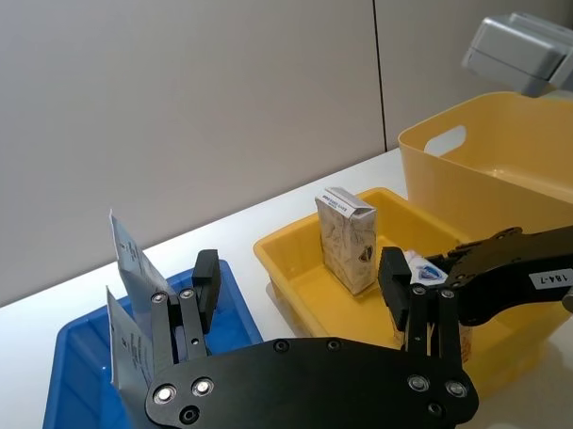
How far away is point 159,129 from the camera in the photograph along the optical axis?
1.656ft

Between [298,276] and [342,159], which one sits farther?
[342,159]

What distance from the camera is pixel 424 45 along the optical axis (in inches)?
24.98

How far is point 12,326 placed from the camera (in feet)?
1.528

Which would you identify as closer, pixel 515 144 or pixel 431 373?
pixel 431 373

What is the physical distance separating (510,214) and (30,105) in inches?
20.72

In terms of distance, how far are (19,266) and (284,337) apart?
0.381 meters

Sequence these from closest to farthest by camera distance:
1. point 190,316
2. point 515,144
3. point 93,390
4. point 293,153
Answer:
1. point 190,316
2. point 93,390
3. point 515,144
4. point 293,153

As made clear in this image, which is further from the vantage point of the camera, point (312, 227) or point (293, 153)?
point (293, 153)

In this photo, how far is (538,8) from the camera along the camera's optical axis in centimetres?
70.8

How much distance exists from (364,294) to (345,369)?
310mm

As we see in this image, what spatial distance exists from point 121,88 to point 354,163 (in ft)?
1.363

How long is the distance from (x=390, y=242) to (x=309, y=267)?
108 millimetres

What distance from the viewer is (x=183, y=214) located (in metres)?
0.583

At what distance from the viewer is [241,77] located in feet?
1.710

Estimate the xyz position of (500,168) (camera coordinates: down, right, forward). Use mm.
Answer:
(-69, 322, 553)

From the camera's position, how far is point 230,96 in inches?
20.76

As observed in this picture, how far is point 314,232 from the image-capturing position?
1.444 feet

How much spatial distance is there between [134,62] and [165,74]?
0.127 feet

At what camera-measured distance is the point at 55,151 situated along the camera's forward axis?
1.505ft

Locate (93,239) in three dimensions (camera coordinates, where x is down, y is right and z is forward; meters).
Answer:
(0.036, -0.279, 0.534)

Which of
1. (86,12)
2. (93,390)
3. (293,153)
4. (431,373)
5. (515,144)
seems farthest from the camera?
(293,153)

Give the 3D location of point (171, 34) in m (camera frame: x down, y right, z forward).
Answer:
(-0.222, -0.141, 0.455)
